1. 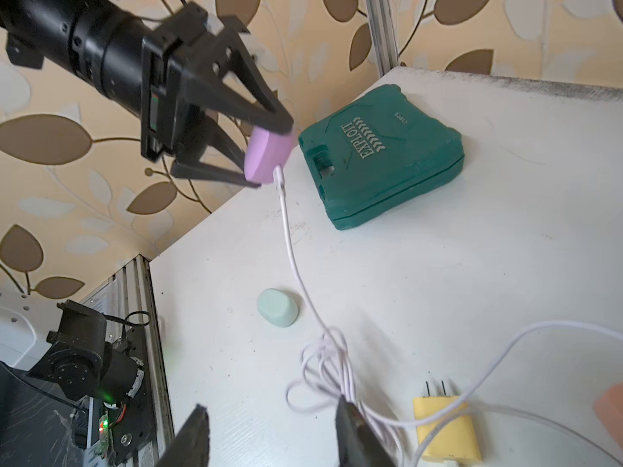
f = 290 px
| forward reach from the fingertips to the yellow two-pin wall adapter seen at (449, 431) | 4 inches. |
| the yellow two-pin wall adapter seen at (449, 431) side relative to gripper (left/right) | Right. |
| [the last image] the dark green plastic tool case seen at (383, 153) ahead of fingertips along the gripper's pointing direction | 15 inches. |
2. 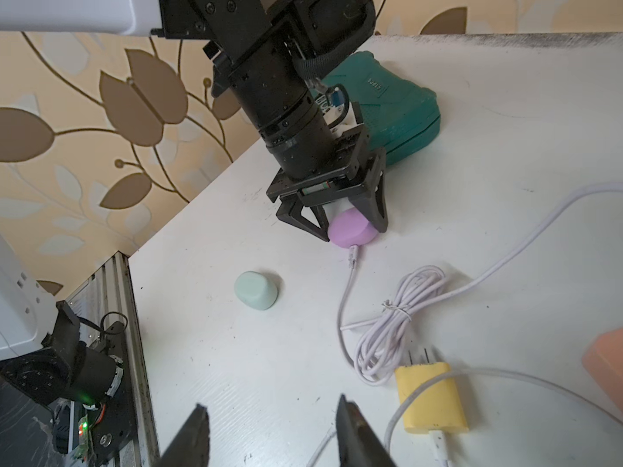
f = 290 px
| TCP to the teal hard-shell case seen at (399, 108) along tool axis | 13 inches. |
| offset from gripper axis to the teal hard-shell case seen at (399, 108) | 6 inches right, then 3 inches up. |
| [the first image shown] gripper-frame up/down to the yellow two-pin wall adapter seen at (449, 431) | 5 inches down. |
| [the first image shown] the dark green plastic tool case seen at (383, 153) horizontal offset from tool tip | 6 inches right. |
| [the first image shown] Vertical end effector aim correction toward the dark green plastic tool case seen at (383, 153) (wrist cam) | Up. |
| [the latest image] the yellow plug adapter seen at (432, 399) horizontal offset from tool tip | 5 inches right. |
